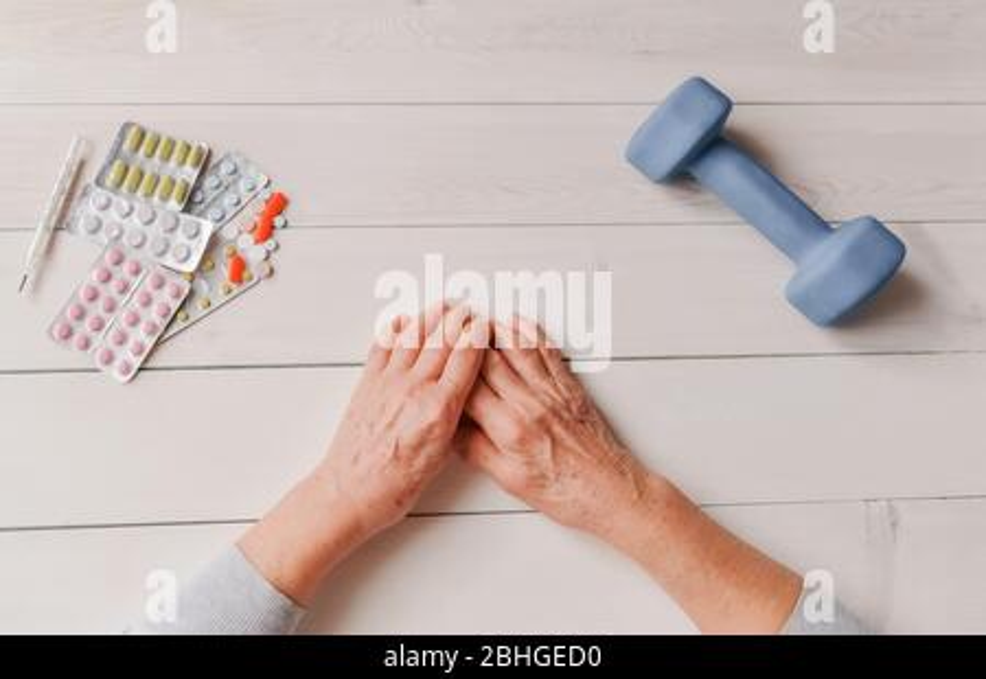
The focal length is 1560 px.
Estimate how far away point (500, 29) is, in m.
1.150
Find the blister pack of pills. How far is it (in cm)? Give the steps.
Pixel: (141, 228)
Edges: (75, 206), (204, 248)
Apparent size = √((204 − 75)² + (248 − 206)²) = 136 px
True size ≈ 9.5 cm
Distance from the camera = focal length × true size / apparent size = 1560 × 9.5 / 136 = 109.0 cm
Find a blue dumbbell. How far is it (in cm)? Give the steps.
Pixel: (767, 204)
Edges: (654, 112), (875, 292)
Apparent size = √((875 − 654)² + (292 − 112)²) = 285 px
True size ≈ 19.9 cm
Distance from the camera = focal length × true size / apparent size = 1560 × 19.9 / 285 = 108.9 cm
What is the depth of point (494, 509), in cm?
107.5
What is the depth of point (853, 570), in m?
1.077
